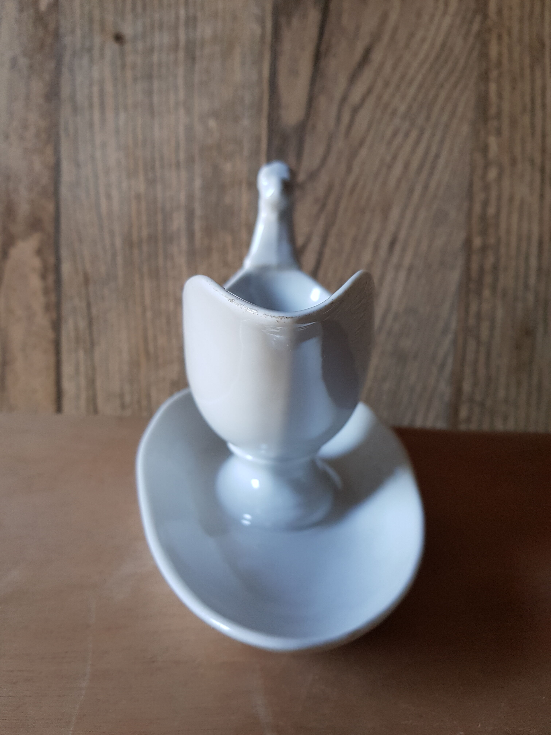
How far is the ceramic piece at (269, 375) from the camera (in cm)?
27.8
